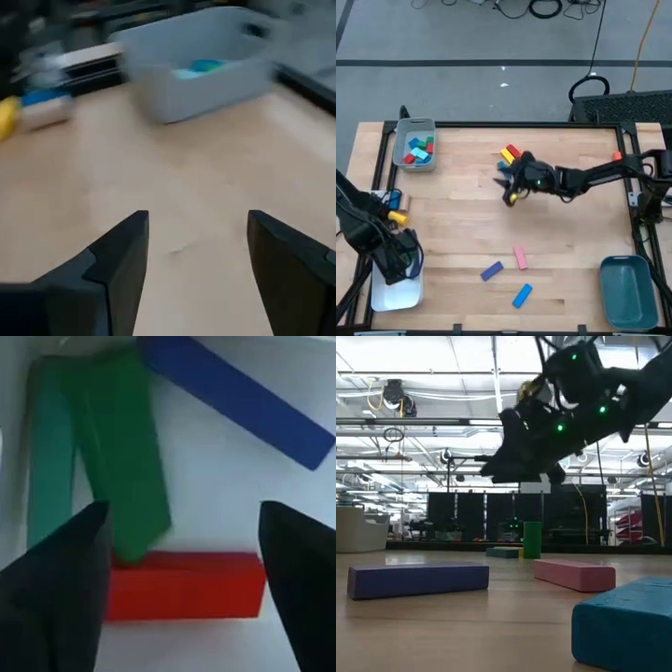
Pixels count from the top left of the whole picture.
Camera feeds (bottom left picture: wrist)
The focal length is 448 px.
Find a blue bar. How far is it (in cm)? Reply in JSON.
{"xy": [236, 394], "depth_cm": 15.5}
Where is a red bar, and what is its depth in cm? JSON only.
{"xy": [185, 587], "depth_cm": 18.2}
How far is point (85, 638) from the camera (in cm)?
8.2
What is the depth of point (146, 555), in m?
0.188
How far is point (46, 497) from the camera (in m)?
0.150
